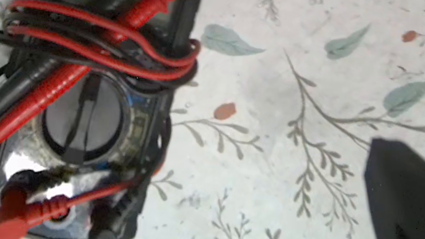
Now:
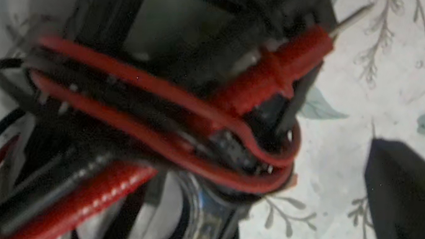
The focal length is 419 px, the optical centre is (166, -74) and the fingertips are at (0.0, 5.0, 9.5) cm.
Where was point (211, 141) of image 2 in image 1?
[123, 49]
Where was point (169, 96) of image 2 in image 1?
[88, 19]
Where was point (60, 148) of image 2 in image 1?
[26, 67]
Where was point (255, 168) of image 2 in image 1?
[156, 66]
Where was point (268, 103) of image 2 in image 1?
[158, 22]
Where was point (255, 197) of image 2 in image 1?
[163, 87]
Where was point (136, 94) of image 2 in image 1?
[67, 22]
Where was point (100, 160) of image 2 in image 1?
[47, 65]
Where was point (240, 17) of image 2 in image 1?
out of view
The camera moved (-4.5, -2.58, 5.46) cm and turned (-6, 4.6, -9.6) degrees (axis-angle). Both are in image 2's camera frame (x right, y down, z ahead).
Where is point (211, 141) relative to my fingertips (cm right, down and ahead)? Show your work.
Same point in image 1: (123, 49)
Lens distortion: small
Corrected for the turn = (123, 49) rotated by (6, -4.6, 9.6) degrees = (74, -7)
Parallax in y = -7 - 141 = -148 px
Pixels from centre = -7 - (-74) = 67 px
Depth = (focal length * move down - pixels from centre * move ahead) / parallax = (419 * (-2.58) - 67 * 5.46) / (-148) = (-1081.02 - 365.82) / (-148) = -1446.84 / (-148) = 9.8 cm
Right of the camera: about 1.1 cm
Down from the camera: about 4.7 cm
Offset = (right, down, depth) - fingertips = (1.1, 4.7, 9.8) - (0.0, 5.0, 9.5) = (1.1, -0.3, 0.3) cm
Between the fingers? yes
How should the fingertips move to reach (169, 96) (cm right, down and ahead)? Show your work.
Same point in image 1: (88, 19)
Lens distortion: small
Corrected for the turn = (88, 19) rotated by (6, -4.6, 9.6) degrees = (43, -42)
Parallax in y = -42 - 96 = -138 px
Pixels from centre = -42 - (-74) = 32 px
Depth = (focal length * move down - pixels from centre * move ahead) / parallax = (419 * (-2.58) - 32 * 5.46) / (-138) = (-1081.02 - 174.72) / (-138) = -1255.74 / (-138) = 9.1 cm
Right of the camera: about 0.1 cm
Down from the camera: about 3.5 cm
Offset = (right, down, depth) - fingertips = (0.1, 3.5, 9.1) - (0.0, 5.0, 9.5) = (0.1, -1.5, -0.4) cm
Between the fingers? maybe
